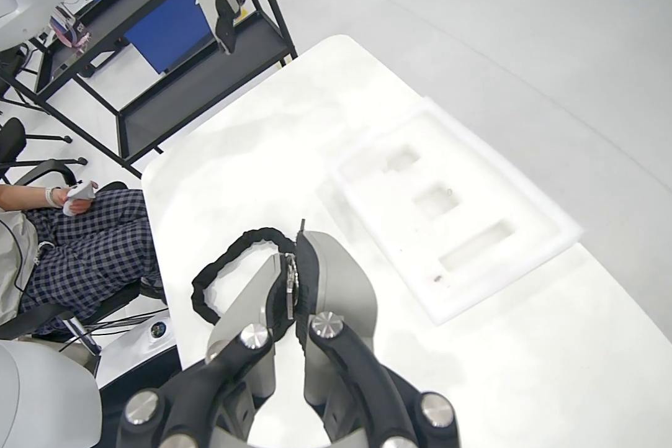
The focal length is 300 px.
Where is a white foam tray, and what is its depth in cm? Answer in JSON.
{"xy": [461, 225], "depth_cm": 39.3}
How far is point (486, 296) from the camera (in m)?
0.35
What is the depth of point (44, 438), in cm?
39.3
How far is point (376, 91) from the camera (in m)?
0.55
